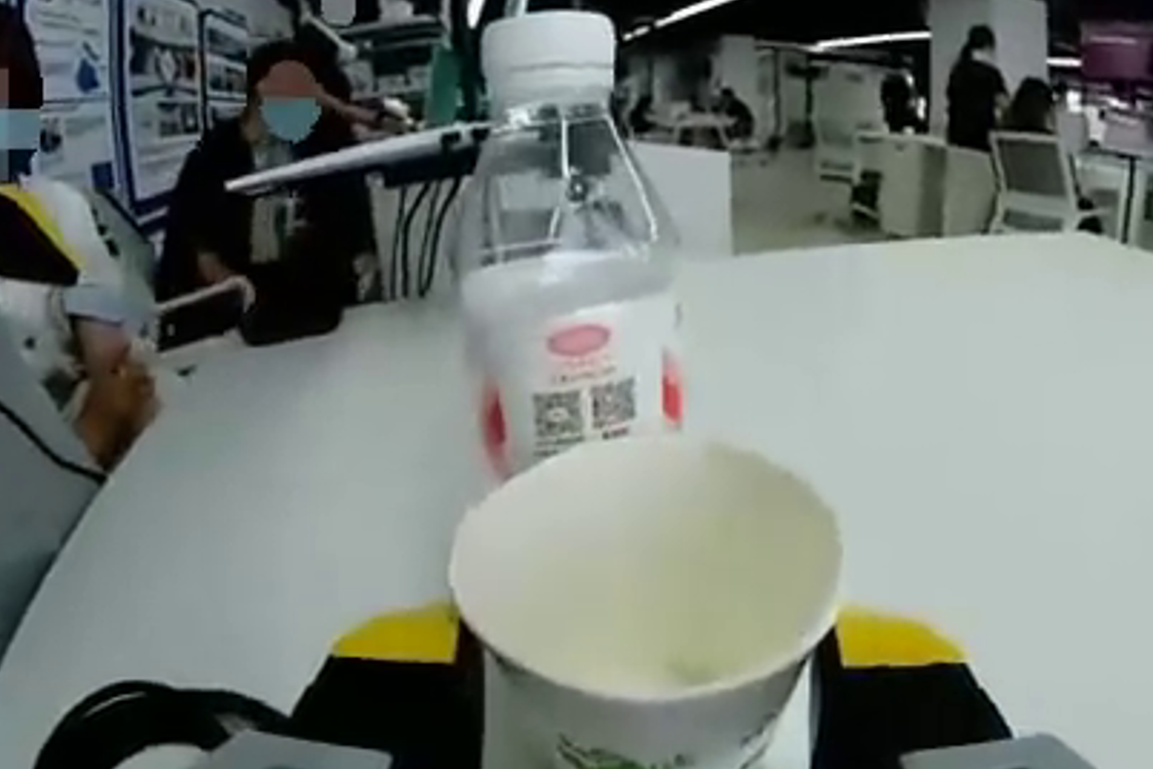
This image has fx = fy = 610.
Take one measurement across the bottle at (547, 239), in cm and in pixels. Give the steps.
True size ≈ 5.3 cm
Opposite edges: (455, 255), (667, 220)
Apparent size = √((667 - 455)² + (255 - 220)²) = 215 px
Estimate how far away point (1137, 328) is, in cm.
39.5
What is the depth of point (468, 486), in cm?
25.8
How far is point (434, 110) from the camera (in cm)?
136.8
